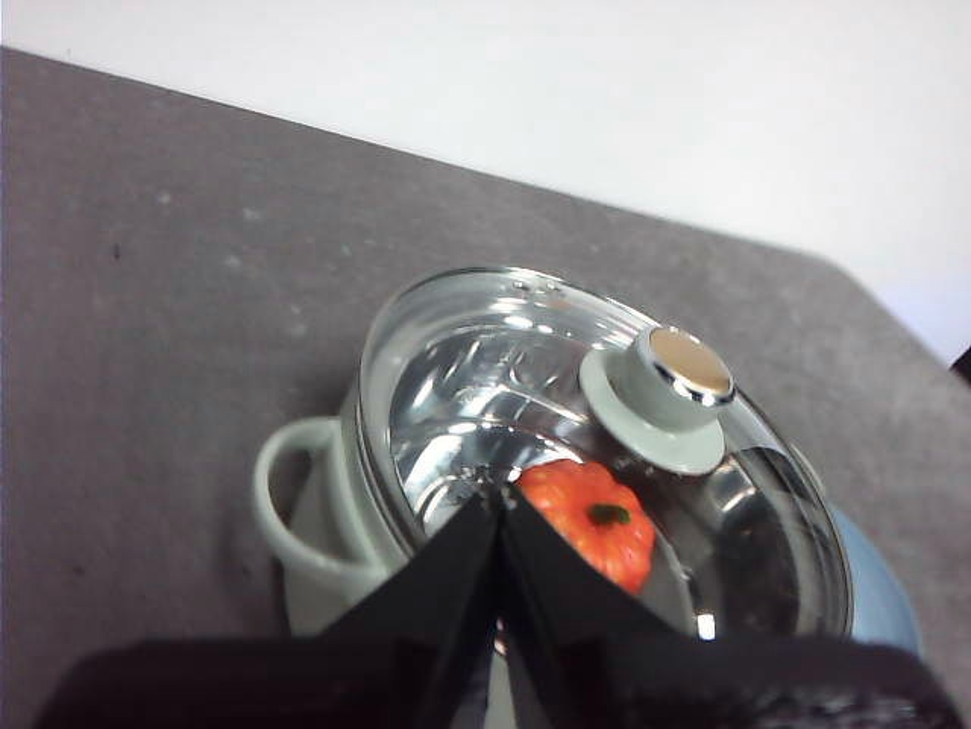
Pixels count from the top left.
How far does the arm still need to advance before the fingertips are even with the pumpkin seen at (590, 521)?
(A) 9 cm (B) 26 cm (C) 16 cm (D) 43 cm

(C)

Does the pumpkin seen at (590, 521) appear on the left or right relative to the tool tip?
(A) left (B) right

(B)

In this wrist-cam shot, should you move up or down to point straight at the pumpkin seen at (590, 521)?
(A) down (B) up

(A)

